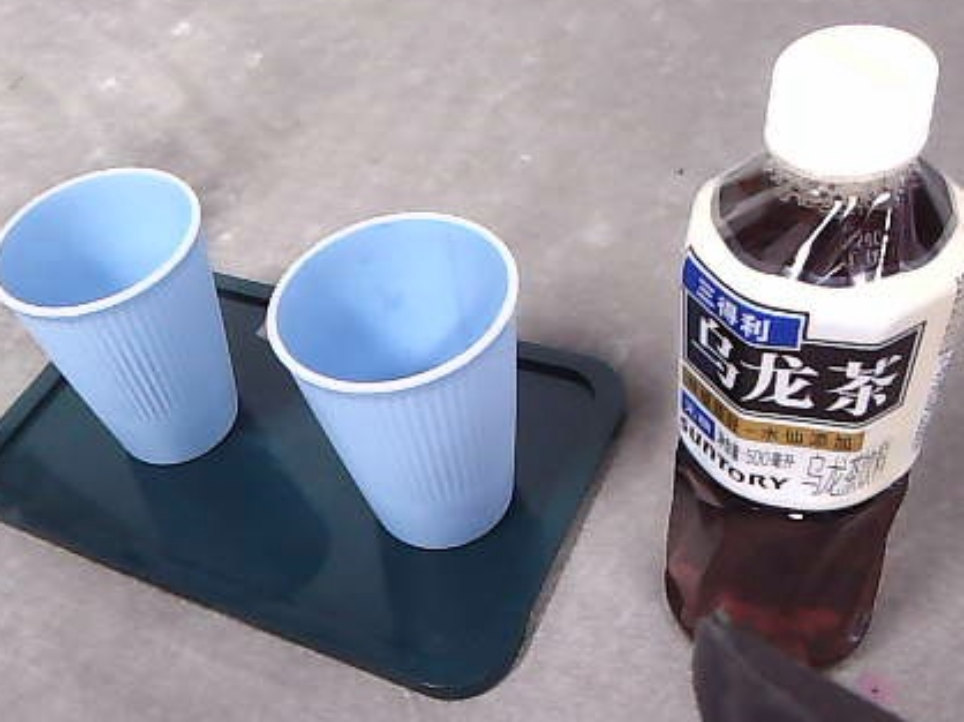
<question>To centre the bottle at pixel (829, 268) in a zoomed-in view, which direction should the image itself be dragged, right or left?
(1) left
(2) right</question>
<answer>1</answer>
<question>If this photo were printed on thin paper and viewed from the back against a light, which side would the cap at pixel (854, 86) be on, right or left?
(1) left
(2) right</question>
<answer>1</answer>
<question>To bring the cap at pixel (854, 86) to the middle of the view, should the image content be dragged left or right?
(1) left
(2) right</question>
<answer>1</answer>
